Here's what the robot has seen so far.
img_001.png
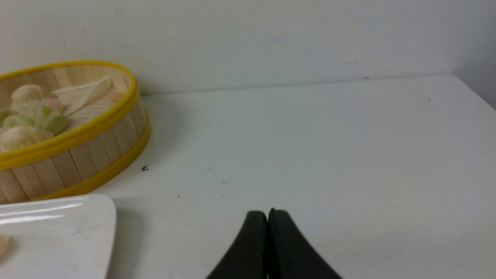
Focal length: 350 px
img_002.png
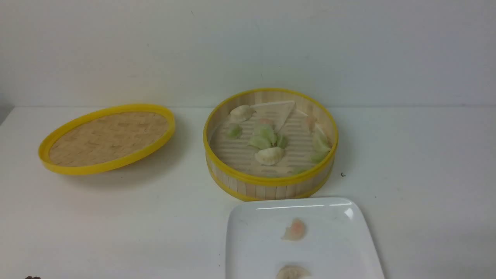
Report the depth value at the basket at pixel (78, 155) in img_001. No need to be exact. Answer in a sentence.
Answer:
The distance from the camera to the basket at pixel (78, 155) in img_001 is 36 cm.
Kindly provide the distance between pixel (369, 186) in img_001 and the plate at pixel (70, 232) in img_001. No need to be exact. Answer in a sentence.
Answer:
The segment joining pixel (369, 186) in img_001 and the plate at pixel (70, 232) in img_001 has a length of 29 cm.
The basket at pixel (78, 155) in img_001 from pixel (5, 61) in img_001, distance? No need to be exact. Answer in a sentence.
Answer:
The distance separating the basket at pixel (78, 155) in img_001 and pixel (5, 61) in img_001 is roughly 32 cm.
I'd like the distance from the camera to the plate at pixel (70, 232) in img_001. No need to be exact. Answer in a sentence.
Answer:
The camera sees the plate at pixel (70, 232) in img_001 at a depth of 33 cm.
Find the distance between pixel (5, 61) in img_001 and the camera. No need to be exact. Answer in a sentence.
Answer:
Pixel (5, 61) in img_001 appears at a camera distance of 56 cm.
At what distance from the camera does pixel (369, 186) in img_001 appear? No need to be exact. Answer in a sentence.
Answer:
From where the picture was taken, pixel (369, 186) in img_001 is about 35 cm away.
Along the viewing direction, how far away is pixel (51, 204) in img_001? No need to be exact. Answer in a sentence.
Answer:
The camera depth at pixel (51, 204) in img_001 is 34 cm.
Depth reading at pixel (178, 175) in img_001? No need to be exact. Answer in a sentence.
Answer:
The distance between the camera and pixel (178, 175) in img_001 comes out to 39 cm.
